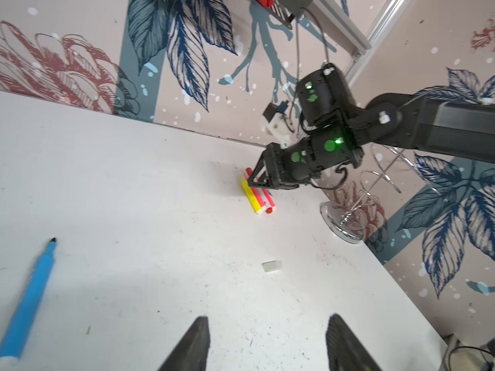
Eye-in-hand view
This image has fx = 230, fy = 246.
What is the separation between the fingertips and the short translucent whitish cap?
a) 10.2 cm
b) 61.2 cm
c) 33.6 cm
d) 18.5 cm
c) 33.6 cm
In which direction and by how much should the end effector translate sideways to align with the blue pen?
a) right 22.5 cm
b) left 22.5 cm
b) left 22.5 cm
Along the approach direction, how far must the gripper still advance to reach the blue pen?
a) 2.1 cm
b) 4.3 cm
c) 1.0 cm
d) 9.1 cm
d) 9.1 cm
